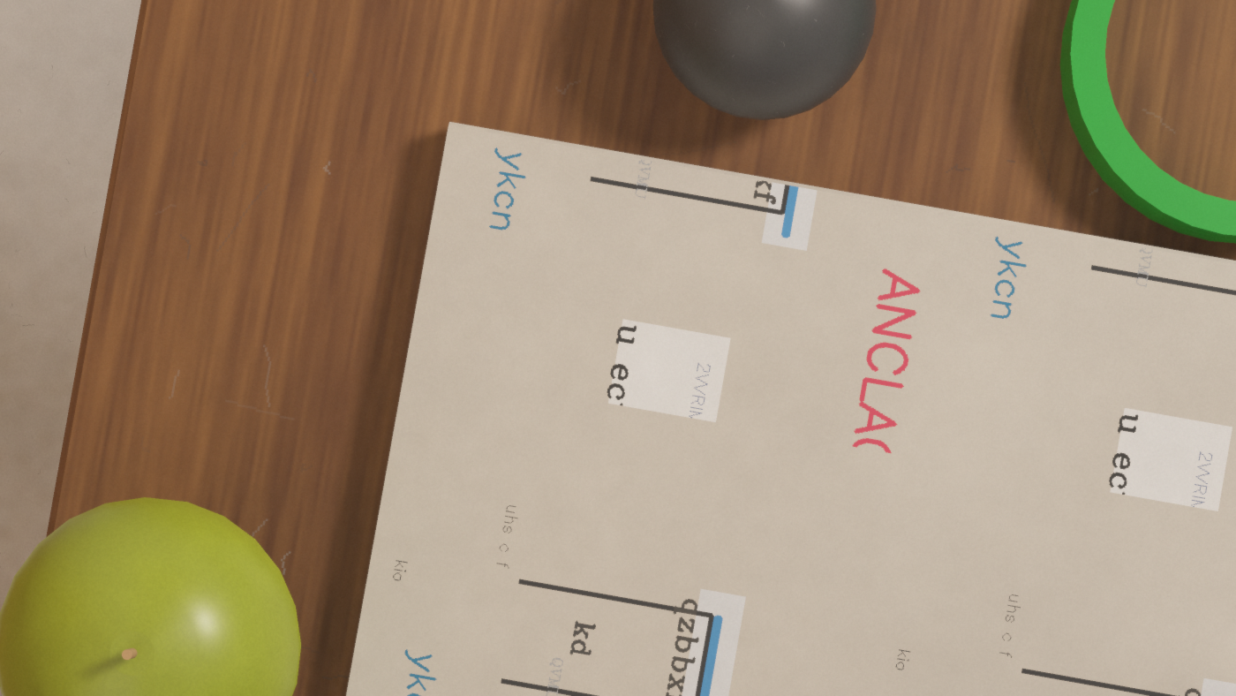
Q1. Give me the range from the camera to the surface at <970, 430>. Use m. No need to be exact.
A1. 1.02 m.

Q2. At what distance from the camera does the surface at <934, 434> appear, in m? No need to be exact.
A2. 1.02 m.

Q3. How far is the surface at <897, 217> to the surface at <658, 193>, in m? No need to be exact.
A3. 0.06 m.

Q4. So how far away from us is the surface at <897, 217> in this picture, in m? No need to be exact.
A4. 1.02 m.

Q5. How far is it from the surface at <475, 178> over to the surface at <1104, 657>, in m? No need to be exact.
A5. 0.20 m.

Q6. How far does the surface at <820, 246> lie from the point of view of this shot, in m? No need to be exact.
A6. 1.02 m.

